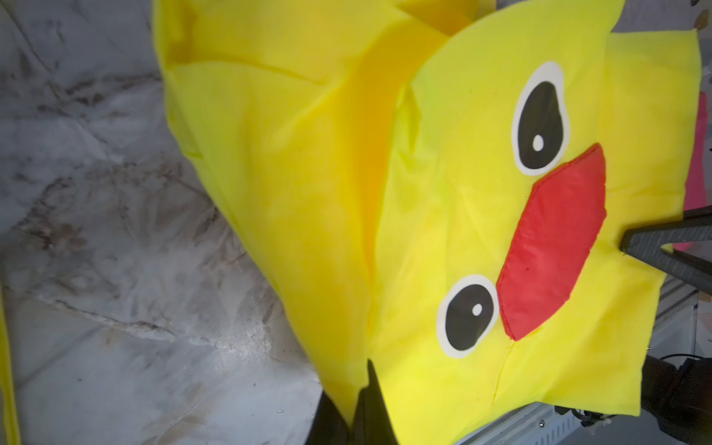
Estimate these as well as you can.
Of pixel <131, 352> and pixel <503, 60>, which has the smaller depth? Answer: pixel <503, 60>
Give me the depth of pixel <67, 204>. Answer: about 14.8 centimeters
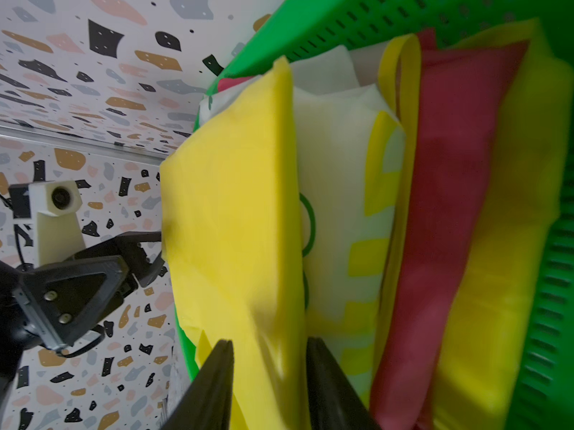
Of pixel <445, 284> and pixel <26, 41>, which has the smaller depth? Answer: pixel <445, 284>
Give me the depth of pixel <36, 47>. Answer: about 22.4 centimeters
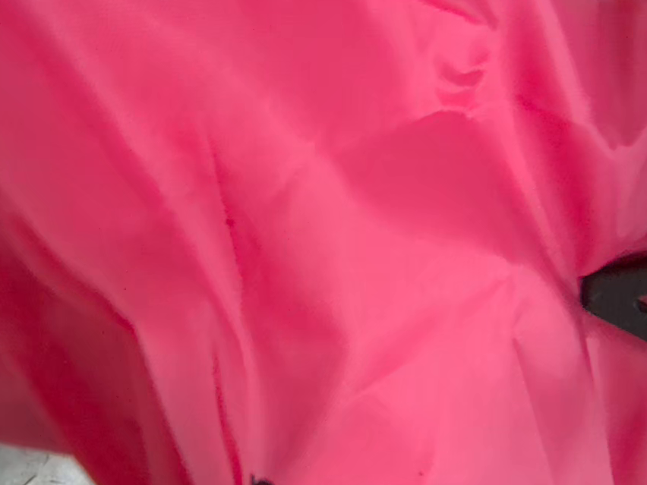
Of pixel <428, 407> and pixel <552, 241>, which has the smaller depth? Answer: pixel <428, 407>
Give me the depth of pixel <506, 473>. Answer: about 16.7 centimeters
